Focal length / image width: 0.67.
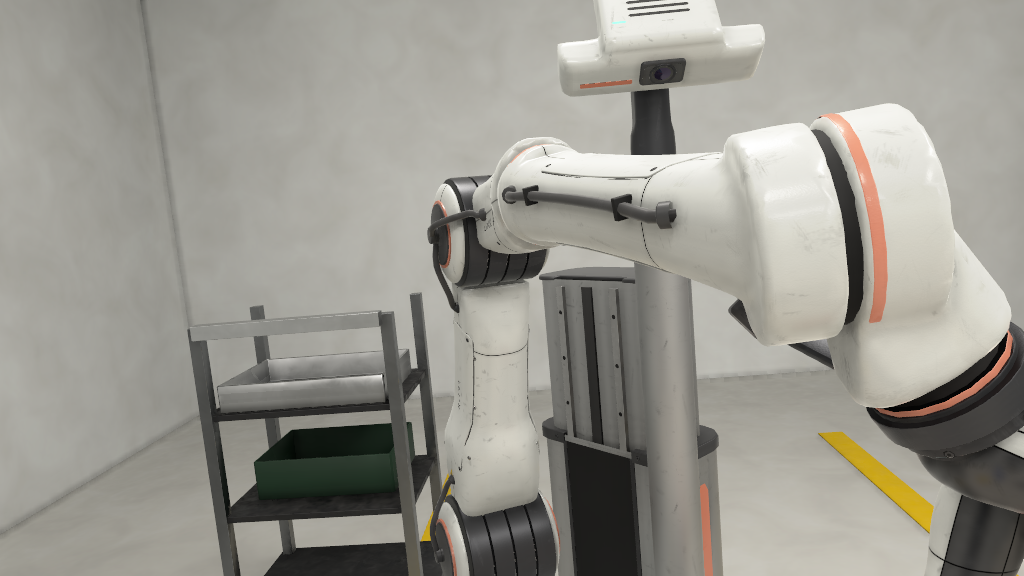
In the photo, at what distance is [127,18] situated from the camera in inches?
178.26

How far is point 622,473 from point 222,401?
1.454 meters

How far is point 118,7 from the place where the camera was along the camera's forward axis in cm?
444.1

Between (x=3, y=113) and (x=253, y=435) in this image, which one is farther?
(x=253, y=435)

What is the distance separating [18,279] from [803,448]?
3979 mm

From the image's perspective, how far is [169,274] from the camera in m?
4.772

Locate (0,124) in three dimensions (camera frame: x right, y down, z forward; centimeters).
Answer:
(-252.8, -80.8, 341.3)

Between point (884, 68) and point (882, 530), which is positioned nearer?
point (882, 530)

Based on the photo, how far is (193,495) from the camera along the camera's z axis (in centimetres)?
348.5

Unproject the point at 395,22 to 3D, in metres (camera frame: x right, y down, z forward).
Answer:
(-0.775, -1.767, 4.596)

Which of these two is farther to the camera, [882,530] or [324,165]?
[324,165]

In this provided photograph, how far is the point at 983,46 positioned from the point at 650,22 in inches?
193.87

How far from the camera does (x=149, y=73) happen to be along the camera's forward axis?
4.727m

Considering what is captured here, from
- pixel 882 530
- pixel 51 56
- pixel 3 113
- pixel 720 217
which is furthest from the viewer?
pixel 51 56

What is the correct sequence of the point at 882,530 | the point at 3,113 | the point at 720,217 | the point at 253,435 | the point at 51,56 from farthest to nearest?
the point at 253,435
the point at 51,56
the point at 3,113
the point at 882,530
the point at 720,217

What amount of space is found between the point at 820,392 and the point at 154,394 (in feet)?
13.858

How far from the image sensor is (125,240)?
432.0 centimetres

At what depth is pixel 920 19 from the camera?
172.51 inches

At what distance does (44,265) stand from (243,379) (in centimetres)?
228.5

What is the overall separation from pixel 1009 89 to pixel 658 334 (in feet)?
16.303

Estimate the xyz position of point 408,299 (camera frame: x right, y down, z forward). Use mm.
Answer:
(-724, 80, 4828)

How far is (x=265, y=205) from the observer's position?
189.35 inches

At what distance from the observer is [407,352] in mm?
2209
